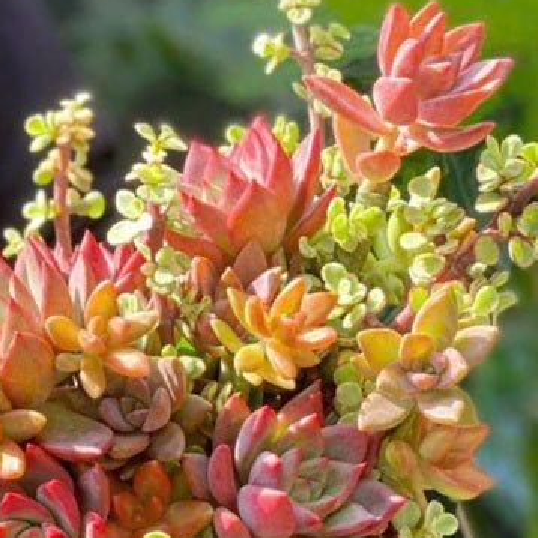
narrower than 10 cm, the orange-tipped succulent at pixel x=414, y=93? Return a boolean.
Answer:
True
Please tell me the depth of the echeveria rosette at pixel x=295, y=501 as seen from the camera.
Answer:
82.3 cm
